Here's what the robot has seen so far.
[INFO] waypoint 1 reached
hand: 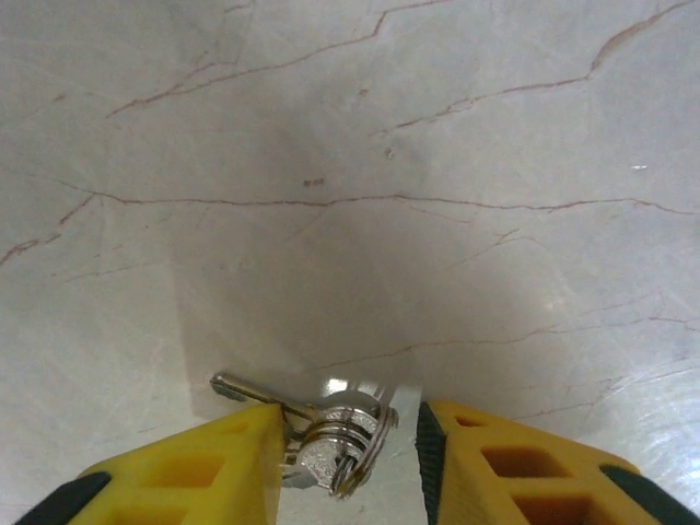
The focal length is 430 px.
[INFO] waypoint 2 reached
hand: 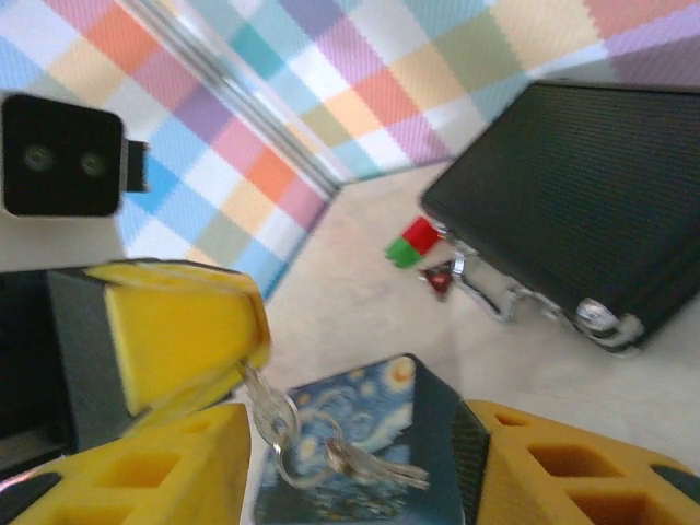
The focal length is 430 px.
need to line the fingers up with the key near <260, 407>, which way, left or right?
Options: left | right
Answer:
left
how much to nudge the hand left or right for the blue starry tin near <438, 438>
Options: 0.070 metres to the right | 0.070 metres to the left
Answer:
0.070 metres to the right
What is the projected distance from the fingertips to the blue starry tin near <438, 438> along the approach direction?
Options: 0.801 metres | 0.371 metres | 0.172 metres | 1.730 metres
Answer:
0.172 metres
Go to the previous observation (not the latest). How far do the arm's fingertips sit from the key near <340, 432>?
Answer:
0.003 metres
